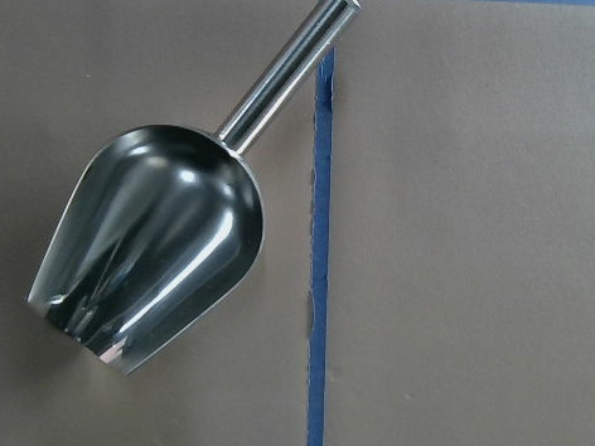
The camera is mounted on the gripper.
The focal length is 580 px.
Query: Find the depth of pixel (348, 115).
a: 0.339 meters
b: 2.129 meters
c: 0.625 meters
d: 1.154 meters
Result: a
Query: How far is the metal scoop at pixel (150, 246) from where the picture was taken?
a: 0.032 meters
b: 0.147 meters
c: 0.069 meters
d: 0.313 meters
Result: d
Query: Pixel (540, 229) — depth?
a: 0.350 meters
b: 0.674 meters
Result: a
